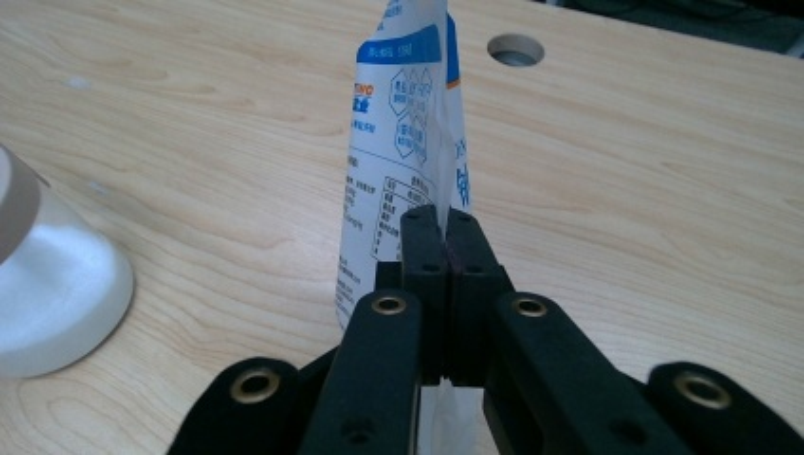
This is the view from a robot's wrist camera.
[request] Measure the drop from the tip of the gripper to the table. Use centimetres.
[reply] 11.5 cm
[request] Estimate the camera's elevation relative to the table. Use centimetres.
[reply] 21.3 cm
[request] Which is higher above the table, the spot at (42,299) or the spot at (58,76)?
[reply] the spot at (42,299)
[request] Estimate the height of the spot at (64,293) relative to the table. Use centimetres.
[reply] 3.4 cm
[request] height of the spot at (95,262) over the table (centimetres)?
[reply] 2.8 cm
